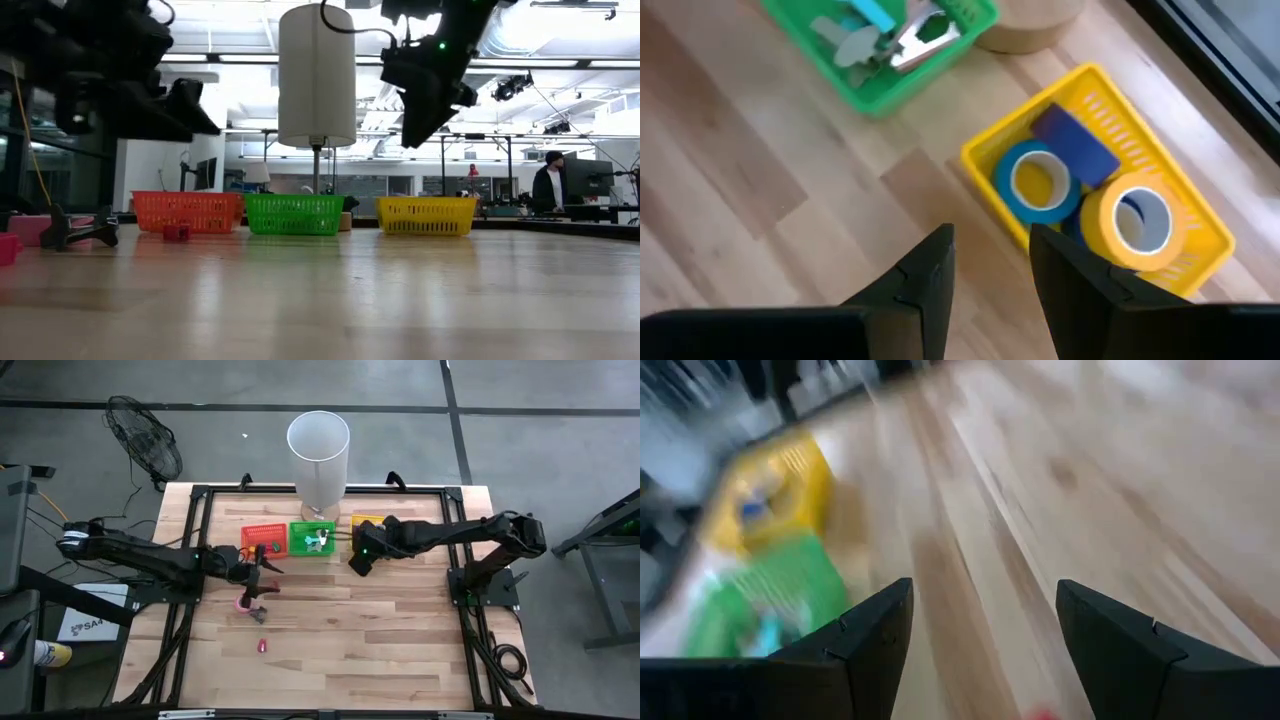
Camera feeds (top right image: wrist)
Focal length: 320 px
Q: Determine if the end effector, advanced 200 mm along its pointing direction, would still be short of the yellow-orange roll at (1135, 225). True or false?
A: False
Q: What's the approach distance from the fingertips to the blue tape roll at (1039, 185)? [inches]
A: 5.2 in from the fingertips.
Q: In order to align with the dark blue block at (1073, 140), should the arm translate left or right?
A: Pretty sure it's right.
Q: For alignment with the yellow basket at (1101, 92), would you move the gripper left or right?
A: Confirmed: right.
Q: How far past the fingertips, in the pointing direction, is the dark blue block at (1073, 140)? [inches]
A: Around 3.9 in to go.
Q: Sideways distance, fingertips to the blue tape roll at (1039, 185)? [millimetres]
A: Roughly 44 mm right for the blue tape roll at (1039, 185).
